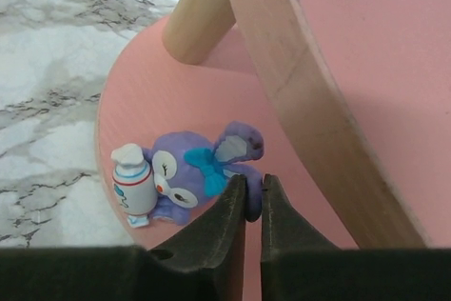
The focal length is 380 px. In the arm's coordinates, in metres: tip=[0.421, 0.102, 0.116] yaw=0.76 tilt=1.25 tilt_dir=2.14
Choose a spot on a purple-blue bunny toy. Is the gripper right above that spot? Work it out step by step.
Purple-blue bunny toy: pixel (184, 168)
Where the gripper would land: (185, 214)
Offset right in the image ≈ -0.024 m
Offset up in the image ≈ 0.009 m
Image right, in the arm's axes = (cos(yaw), sin(yaw)) = (cos(0.76), sin(0.76)) = (0.725, 0.689)
Image up, in the arm's axes = (-sin(yaw), cos(yaw)) = (-0.689, 0.725)
Move = offset right × image right + offset up × image up = -0.024 × (0.725, 0.689) + 0.009 × (-0.689, 0.725) = (-0.024, -0.010) m
New position = tip + move = (0.421, 0.102) + (-0.024, -0.010) = (0.397, 0.092) m
Distance to move = √((-0.024)² + (-0.010)²) = 0.026 m
Lined up (within 0.02 m)? 0.026 ≥ 0.02, so no
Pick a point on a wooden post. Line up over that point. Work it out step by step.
Wooden post: pixel (197, 14)
Where the gripper would land: (185, 214)
Offset right in the image ≈ -0.021 m (measured parallel to the ground, though from here the point appears right of the landing spot)
Offset up in the image ≈ 0.088 m
Image right, in the arm's axes = (cos(yaw), sin(yaw)) = (cos(0.76), sin(0.76)) = (0.725, 0.689)
Image up, in the arm's axes = (-sin(yaw), cos(yaw)) = (-0.689, 0.725)
Move = offset right × image right + offset up × image up = -0.021 × (0.725, 0.689) + 0.088 × (-0.689, 0.725) = (-0.076, 0.049) m
New position = tip + move = (0.421, 0.102) + (-0.076, 0.049) = (0.345, 0.151) m
Distance to move = √((-0.076)² + 0.049²) = 0.090 m
Lined up before moving (within 0.02 m)? 0.090 ≥ 0.02, so no
